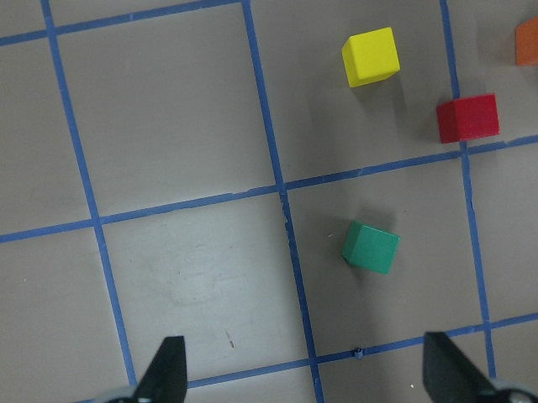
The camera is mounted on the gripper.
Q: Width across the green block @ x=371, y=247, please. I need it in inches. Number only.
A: 2.3
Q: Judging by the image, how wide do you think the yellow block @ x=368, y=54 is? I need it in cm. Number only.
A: 6.0
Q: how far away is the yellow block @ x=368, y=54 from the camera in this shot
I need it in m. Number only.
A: 0.443
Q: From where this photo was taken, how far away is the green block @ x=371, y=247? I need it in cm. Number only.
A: 46.1
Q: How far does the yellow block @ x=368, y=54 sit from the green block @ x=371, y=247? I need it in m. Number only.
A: 0.223
